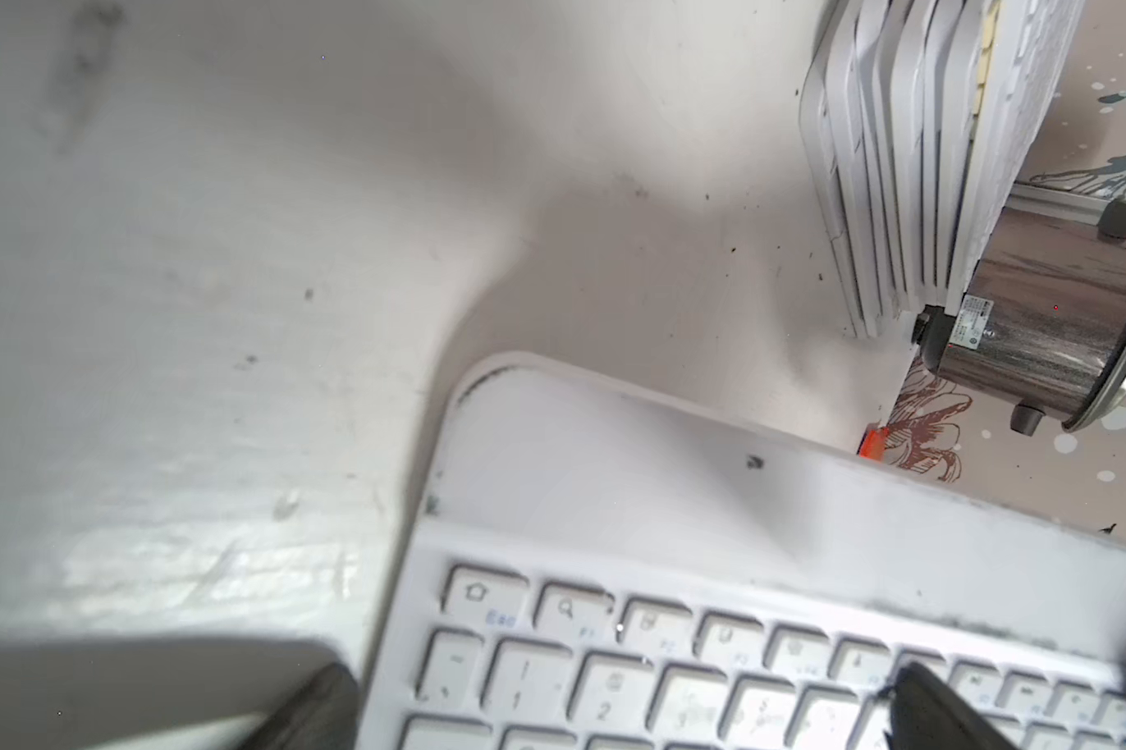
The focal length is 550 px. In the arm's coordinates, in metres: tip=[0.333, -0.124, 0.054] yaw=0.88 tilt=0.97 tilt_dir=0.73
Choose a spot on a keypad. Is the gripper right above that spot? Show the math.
Keypad: at (690, 747)
Spot straight below the gripper: (582, 657)
Offset right in the picture ~ 0.009 m
Offset up in the picture ~ -0.024 m
Picture right, in the arm's axes = (cos(yaw), sin(yaw)) = (cos(0.88), sin(0.88)) = (0.637, 0.771)
Picture up, in the arm's axes = (-sin(yaw), cos(yaw)) = (-0.771, 0.637)
Move = offset right * picture right + offset up * picture up = 0.009 * (0.637, 0.771) + (-0.024) * (-0.771, 0.637) = (0.024, -0.008) m
Goal = tip + move = (0.333, -0.124) + (0.024, -0.008) = (0.357, -0.132) m
Distance to move = sqrt(0.024**2 + (-0.008)**2) = 0.025 m
Lined up (within 0.02 m)? 0.025 >= 0.02, so no
